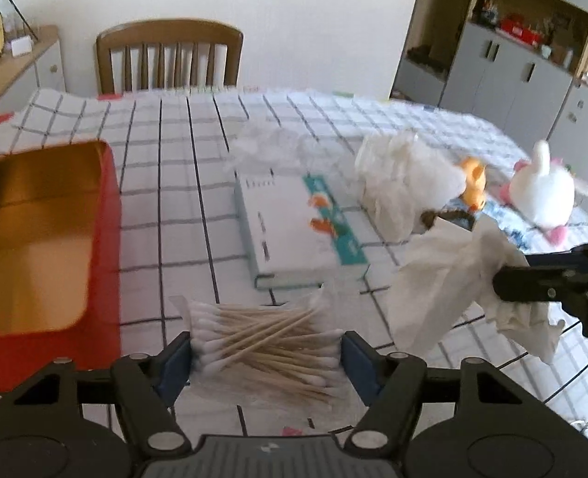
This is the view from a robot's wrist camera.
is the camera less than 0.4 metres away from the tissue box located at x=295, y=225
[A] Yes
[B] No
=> [A]
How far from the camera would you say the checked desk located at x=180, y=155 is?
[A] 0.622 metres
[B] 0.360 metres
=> [B]
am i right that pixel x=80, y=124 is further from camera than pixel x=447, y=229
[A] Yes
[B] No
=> [A]
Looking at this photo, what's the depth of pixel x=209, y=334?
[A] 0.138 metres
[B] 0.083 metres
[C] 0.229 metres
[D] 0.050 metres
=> [A]
